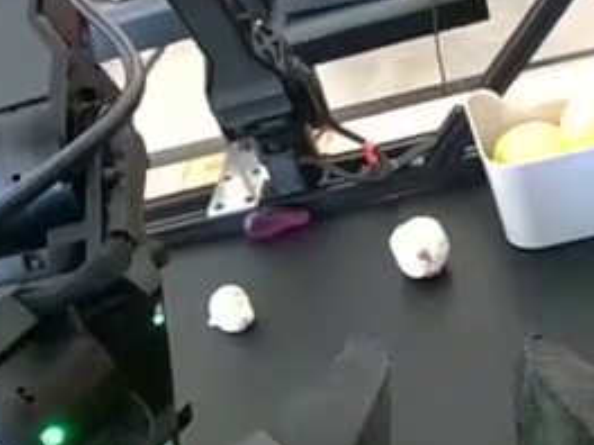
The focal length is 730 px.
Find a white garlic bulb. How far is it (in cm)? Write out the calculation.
Position in the image: (417, 237)
Edge pixels: (407, 220), (434, 275)
Span in pixels = sqrt((434 - 407)**2 + (275 - 220)**2) = 61 px
Real span ~ 4.6 cm
Distance = focal length * real span / span in pixels = 730 * 4.6 / 61 = 55.0 cm
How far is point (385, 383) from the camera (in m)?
0.092
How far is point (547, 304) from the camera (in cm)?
50.0
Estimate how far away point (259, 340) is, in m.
0.542
